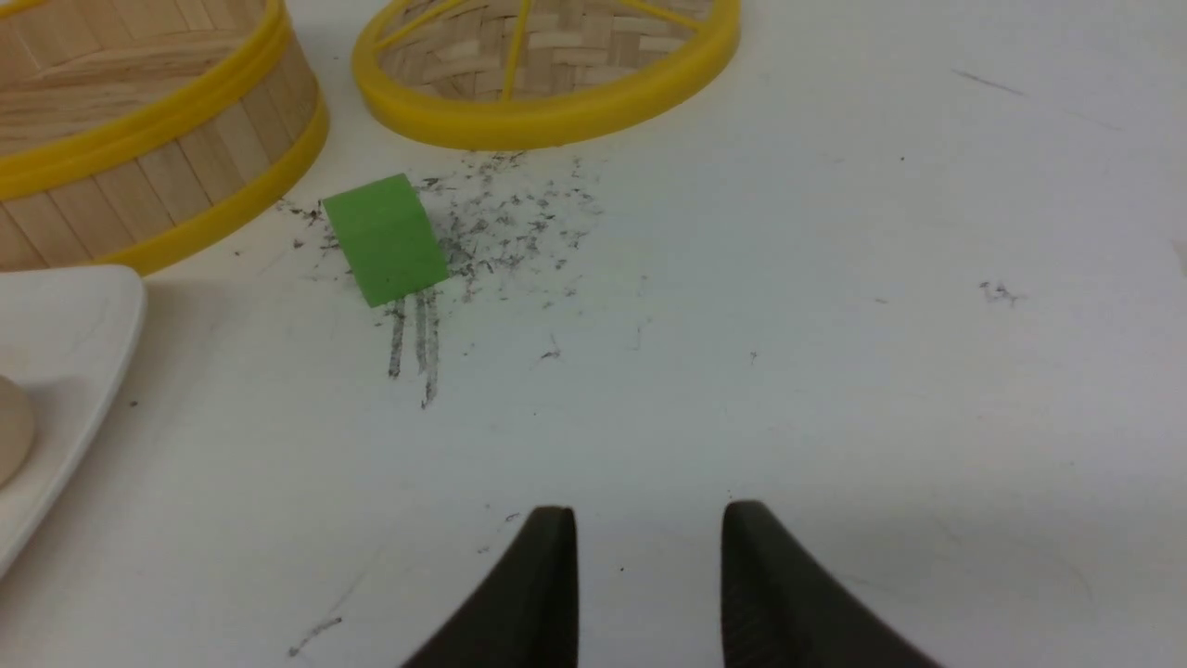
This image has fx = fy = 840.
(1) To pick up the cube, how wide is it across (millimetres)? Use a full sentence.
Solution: Side to side, the width of the cube is about 35 mm.
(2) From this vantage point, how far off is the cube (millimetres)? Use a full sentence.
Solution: The range from the camera to the cube is 325 mm.
